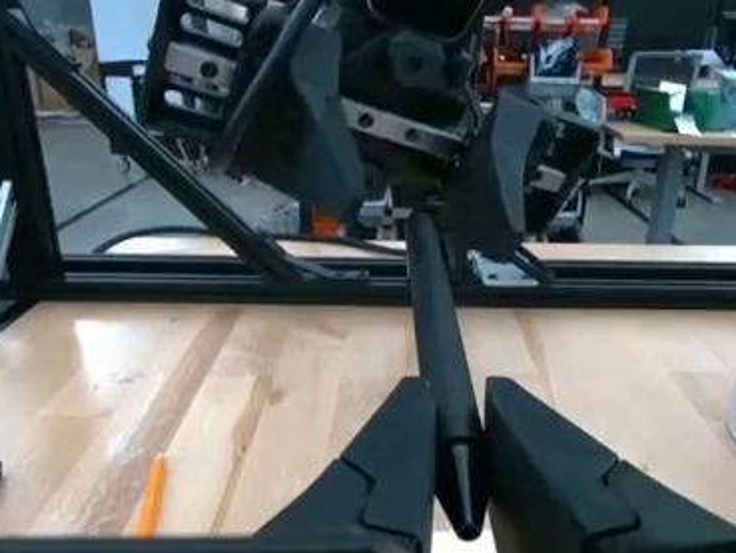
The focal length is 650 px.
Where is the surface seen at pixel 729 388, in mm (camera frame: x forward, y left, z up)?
(430, -248, -77)

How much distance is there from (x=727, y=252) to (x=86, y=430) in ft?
2.082

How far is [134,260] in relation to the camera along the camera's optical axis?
0.615m

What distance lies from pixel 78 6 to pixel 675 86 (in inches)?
172.26

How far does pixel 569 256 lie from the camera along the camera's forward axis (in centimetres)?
65.7

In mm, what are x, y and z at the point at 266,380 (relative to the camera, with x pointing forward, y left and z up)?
(445, 70, -72)

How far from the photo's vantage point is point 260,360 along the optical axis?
0.473m

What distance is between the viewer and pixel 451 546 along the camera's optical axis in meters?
0.296

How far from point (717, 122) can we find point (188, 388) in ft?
6.865

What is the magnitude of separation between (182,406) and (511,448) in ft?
1.209

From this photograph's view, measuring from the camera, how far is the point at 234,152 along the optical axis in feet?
0.752

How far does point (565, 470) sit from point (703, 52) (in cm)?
448.9

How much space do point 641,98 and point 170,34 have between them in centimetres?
225.9

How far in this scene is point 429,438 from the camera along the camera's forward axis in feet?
0.262

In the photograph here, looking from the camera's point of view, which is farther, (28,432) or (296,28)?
(28,432)

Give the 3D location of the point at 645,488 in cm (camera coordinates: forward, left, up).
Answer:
(6.5, -2.9, -2.2)

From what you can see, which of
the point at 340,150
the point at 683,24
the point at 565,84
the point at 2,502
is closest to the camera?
the point at 340,150

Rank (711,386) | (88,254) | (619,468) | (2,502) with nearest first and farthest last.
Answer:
(619,468) < (2,502) < (711,386) < (88,254)

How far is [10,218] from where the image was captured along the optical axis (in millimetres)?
536

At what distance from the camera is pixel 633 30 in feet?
13.730

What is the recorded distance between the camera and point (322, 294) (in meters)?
0.565

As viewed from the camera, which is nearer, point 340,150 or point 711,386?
point 340,150

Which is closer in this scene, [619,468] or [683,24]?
[619,468]
